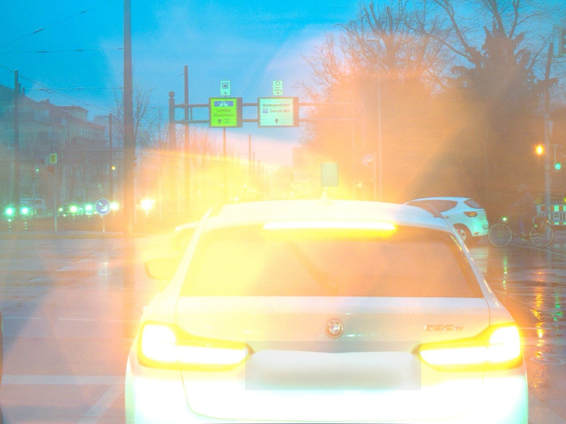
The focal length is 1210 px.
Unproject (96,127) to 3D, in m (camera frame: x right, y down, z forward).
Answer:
(-6.85, -3.08, 44.59)

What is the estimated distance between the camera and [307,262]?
193 inches

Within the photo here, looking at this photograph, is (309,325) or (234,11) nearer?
(309,325)

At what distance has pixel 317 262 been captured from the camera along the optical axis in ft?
16.1

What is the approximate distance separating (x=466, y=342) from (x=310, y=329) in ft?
2.06

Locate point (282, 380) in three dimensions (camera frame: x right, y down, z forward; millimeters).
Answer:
(-3, 667, 4837)

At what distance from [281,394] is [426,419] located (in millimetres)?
587

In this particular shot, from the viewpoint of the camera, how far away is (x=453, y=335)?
487cm

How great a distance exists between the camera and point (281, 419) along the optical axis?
483cm

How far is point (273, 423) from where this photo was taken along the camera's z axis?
4.83 metres

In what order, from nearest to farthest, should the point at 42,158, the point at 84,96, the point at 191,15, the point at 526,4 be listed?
the point at 526,4, the point at 84,96, the point at 42,158, the point at 191,15

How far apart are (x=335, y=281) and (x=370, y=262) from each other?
168 millimetres

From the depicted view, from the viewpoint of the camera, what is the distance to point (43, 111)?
4872 cm

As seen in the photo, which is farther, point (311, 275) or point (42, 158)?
point (42, 158)

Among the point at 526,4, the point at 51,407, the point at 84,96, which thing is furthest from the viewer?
the point at 84,96

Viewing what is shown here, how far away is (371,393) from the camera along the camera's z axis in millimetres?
4872

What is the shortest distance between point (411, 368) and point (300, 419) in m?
0.50

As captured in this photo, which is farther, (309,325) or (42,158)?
(42,158)

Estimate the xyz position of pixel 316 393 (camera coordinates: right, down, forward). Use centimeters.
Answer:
(13, 72, 483)

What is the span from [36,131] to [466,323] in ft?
148

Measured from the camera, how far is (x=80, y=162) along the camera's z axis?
1929 inches

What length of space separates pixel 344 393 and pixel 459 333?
525 millimetres

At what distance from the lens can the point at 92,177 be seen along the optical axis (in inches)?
1762
